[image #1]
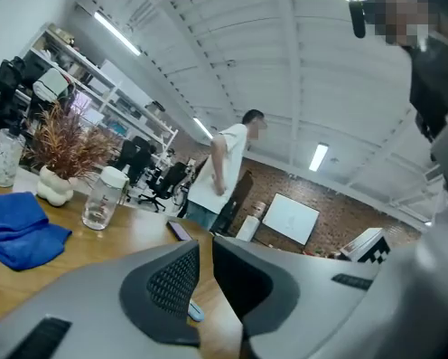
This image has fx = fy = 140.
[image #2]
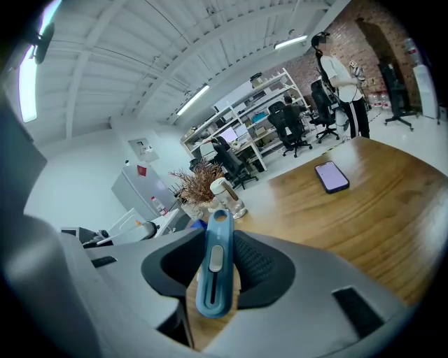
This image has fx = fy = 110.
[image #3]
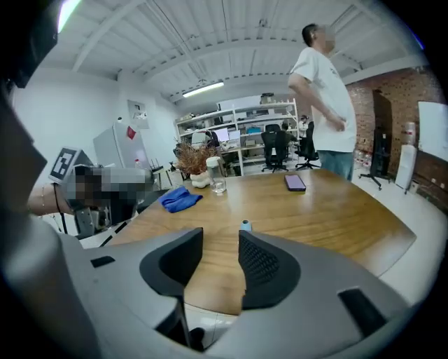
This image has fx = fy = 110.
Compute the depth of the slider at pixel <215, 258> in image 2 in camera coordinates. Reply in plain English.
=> The slider at pixel <215, 258> in image 2 sits about 0.09 meters away.
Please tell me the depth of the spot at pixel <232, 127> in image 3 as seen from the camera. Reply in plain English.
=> Approximately 3.00 meters.
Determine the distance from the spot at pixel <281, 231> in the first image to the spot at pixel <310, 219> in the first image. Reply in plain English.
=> About 0.80 meters, straight-line.
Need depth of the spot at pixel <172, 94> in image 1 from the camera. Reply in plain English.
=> About 3.09 meters from the camera.
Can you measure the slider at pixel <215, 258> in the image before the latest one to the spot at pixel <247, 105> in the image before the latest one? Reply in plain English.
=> Roughly 3.58 meters in a straight line.
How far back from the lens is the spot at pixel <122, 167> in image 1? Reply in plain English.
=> I'd estimate 1.83 meters.
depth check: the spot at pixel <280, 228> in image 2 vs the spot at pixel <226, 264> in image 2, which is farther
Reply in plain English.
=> The spot at pixel <280, 228> in image 2 is the farther one.
